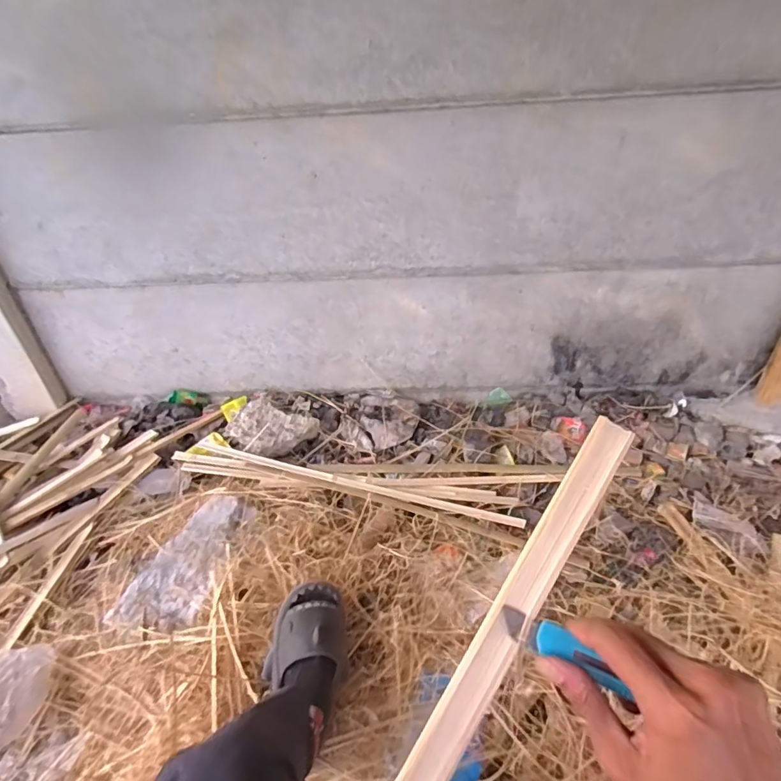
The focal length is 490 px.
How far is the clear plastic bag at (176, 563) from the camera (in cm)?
107.4
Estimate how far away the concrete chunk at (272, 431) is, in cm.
144.8
